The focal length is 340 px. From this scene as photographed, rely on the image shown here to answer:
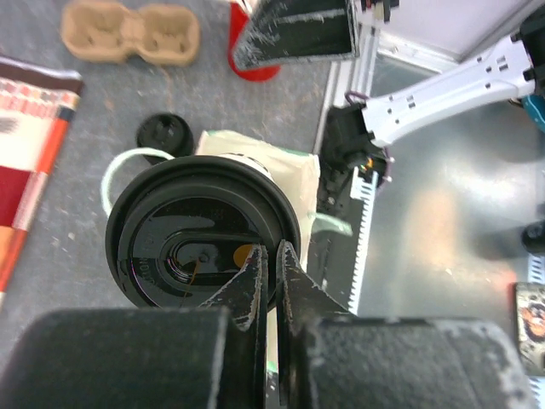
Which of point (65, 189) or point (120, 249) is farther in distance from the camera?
point (65, 189)

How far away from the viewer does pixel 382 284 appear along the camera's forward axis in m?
0.595

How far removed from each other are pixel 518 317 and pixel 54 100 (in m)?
0.914

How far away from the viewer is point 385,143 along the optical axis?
1.570 ft

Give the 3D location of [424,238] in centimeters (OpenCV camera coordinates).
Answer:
(27.8, 6.1, 62.8)

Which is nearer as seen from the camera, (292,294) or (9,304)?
(292,294)

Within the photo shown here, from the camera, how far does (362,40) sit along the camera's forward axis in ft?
2.262

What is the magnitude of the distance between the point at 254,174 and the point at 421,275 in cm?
55.8

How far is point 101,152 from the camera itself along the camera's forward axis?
55.6 centimetres

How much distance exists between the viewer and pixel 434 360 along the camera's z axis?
31 millimetres

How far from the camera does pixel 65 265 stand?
51.1cm

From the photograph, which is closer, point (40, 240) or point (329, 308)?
point (329, 308)

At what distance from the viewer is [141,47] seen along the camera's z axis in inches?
21.54

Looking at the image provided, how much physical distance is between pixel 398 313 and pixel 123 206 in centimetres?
55.8

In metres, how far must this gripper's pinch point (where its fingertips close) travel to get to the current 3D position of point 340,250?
0.459

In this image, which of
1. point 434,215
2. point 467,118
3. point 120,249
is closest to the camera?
point 120,249

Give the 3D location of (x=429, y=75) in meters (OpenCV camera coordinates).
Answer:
(0.326, -0.279, 0.710)

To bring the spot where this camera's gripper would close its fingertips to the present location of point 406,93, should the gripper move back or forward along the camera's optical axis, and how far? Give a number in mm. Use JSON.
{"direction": "forward", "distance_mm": 293}

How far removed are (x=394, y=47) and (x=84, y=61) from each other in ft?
1.990

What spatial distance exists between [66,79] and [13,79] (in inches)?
3.27

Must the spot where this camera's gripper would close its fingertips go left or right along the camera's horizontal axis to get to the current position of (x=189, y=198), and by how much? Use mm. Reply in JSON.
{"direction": "left", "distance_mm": 36}

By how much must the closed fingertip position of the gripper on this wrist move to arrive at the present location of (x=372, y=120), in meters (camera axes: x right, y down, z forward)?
(0.135, -0.138, 0.317)

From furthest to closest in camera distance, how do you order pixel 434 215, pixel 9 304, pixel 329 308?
pixel 434 215
pixel 9 304
pixel 329 308

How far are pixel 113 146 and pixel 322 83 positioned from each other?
1.320 feet

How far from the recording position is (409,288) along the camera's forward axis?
60.2 centimetres

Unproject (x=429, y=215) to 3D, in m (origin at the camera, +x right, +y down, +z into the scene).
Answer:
(0.293, 0.018, 0.640)

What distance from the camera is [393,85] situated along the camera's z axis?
688 millimetres
